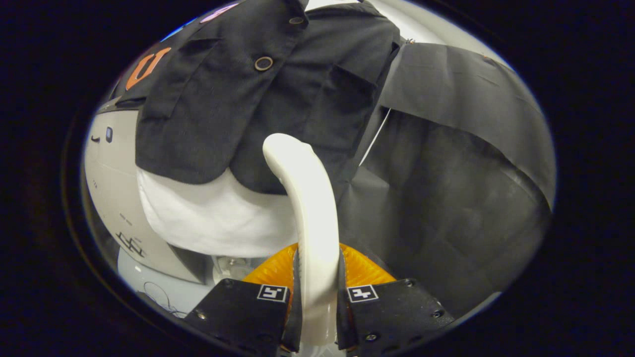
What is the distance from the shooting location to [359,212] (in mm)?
862

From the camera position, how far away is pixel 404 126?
671 mm

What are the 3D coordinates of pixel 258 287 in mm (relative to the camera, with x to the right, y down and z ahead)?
(-34, 66, 61)

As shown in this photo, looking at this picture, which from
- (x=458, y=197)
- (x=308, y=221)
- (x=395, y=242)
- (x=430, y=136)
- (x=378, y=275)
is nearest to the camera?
(x=378, y=275)

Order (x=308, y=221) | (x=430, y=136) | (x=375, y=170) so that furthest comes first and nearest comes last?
(x=375, y=170), (x=430, y=136), (x=308, y=221)

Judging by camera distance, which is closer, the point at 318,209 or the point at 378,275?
the point at 378,275

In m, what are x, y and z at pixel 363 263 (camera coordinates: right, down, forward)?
(0.030, 0.069, 0.099)

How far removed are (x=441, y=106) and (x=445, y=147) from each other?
0.663ft

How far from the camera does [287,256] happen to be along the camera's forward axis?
0.361ft

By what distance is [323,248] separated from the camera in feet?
0.338

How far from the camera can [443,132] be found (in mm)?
478

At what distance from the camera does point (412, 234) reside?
1.904 feet

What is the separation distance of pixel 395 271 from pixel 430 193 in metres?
0.478

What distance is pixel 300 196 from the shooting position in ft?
0.398

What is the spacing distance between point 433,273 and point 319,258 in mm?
707

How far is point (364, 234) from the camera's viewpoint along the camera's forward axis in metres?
0.821

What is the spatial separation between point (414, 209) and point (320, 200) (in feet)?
2.098

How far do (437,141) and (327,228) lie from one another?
0.661 metres

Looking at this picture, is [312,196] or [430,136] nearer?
[312,196]

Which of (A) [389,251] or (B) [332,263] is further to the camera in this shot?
(A) [389,251]

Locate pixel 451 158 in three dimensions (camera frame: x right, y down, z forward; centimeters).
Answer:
(50.2, -9.8, 46.2)

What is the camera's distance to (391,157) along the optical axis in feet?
2.447

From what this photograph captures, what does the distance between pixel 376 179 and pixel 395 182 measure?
117 mm
